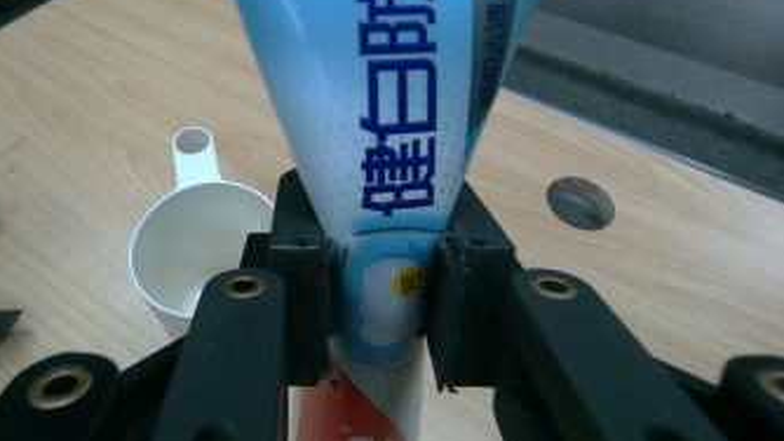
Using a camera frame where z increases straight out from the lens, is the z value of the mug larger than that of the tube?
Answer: yes
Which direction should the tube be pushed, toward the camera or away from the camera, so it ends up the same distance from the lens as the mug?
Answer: away from the camera
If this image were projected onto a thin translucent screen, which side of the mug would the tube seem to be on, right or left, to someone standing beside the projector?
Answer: right
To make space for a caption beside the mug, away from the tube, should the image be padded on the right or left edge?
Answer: left
